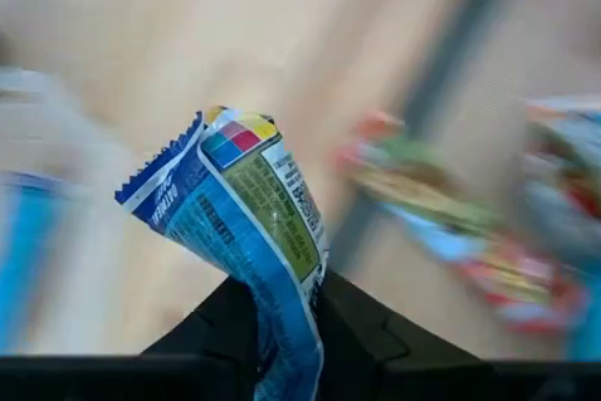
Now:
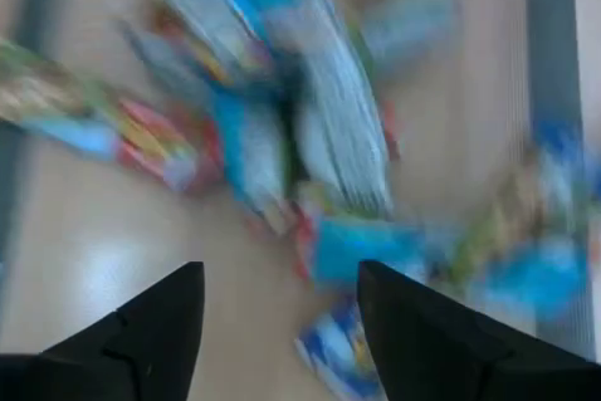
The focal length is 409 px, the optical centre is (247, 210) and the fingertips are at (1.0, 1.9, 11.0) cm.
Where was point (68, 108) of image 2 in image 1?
[438, 212]
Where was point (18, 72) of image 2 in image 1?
[400, 160]
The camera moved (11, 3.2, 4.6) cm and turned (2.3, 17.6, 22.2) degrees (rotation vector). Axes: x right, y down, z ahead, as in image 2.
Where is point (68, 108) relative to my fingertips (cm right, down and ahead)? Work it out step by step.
Same point in image 1: (438, 212)
Lens distortion: small
With the camera's turn undone = (438, 212) rotated by (-2.3, -17.6, -22.2) degrees = (294, 184)
Shift in x = 294 − 68 = 226 px
Pixels from centre = 294 − 247 = 47 px
Depth = (focal length × move right − pixels from centre × move ahead) ÷ shift = (409 × 11 − 47 × 4.6) ÷ 226 = (4499 − 216.2) ÷ 226 = 4282.8 ÷ 226 = 19.0 cm
Right of the camera = (x − centre x) × depth ÷ focal length = (68 − 247) × 19.0 ÷ 409 = -8.3 cm
Down from the camera = (y − centre y) × depth ÷ focal length = (108 − 210) × 19.0 ÷ 409 = -4.7 cm
Offset = (right, down, depth) − fingertips = (-8.3, -4.7, 19.0) − (1.0, 1.9, 11.0) = (-9.3, -6.6, 8.0) cm
Between the fingers? no
